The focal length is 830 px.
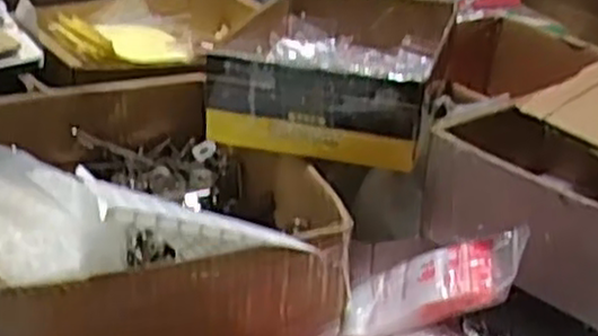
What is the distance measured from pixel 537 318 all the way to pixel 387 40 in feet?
1.201

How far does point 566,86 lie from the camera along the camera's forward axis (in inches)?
28.63

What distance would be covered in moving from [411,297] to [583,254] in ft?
0.393

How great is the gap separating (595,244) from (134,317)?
1.007ft

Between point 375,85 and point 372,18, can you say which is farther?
point 372,18

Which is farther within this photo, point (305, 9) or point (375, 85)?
point (305, 9)

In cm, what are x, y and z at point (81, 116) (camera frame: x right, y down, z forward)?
(-20.8, -4.9, 79.5)

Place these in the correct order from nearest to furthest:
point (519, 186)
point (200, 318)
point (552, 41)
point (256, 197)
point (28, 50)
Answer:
point (200, 318) → point (519, 186) → point (256, 197) → point (28, 50) → point (552, 41)

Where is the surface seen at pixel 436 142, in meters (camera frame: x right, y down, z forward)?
(0.106, -0.020, 0.647)

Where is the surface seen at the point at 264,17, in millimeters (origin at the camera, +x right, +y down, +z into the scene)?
(-34, -149, 829)

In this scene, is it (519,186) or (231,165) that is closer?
(519,186)

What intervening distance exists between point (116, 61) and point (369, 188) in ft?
1.043

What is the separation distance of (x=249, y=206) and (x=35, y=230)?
0.767 feet

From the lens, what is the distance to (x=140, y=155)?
80.2 centimetres

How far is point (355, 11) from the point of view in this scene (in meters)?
0.916

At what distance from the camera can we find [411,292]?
1.917 feet

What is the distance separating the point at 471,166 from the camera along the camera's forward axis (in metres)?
0.627

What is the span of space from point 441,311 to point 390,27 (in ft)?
1.381

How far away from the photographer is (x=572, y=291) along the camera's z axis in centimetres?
58.1

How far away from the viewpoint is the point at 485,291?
55.2 centimetres

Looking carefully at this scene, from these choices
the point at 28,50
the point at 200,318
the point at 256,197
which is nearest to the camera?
the point at 200,318

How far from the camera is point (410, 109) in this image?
25.43 inches

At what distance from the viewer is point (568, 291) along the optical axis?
584 mm
